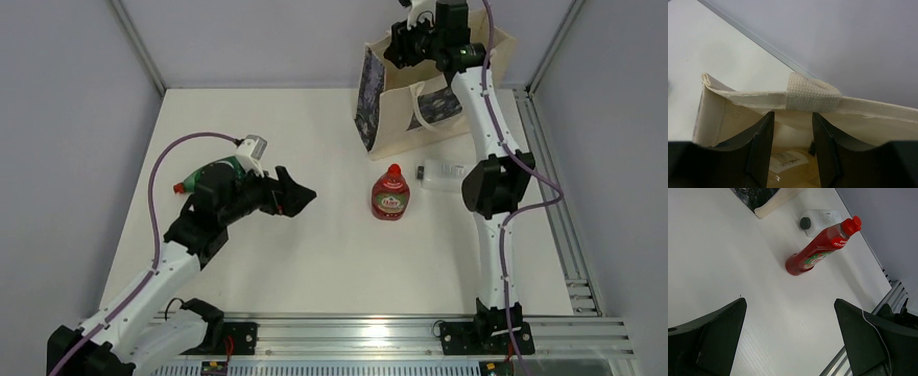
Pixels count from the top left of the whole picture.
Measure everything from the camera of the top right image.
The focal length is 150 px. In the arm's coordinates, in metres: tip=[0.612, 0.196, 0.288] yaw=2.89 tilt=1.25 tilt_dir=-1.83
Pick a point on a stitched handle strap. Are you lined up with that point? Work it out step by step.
Stitched handle strap: at (813, 96)
Where the gripper would land if it went straight down: (792, 115)
Offset right in the image ≈ 0.016 m
Offset up in the image ≈ 0.008 m
Image right, in the arm's axes = (cos(yaw), sin(yaw)) = (cos(2.89), sin(2.89)) = (-0.969, 0.249)
Image up, in the arm's axes = (-sin(yaw), cos(yaw)) = (-0.249, -0.969)
Move = offset right × image right + offset up × image up = 0.016 × (-0.969, 0.249) + 0.008 × (-0.249, -0.969) = (-0.017, -0.004) m
Target = tip + move = (0.612, 0.196) + (-0.017, -0.004) = (0.595, 0.192) m
Distance to move = √((-0.017)² + (-0.004)²) = 0.017 m
Lined up (within 0.02 m)? 0.017 < 0.02, so yes
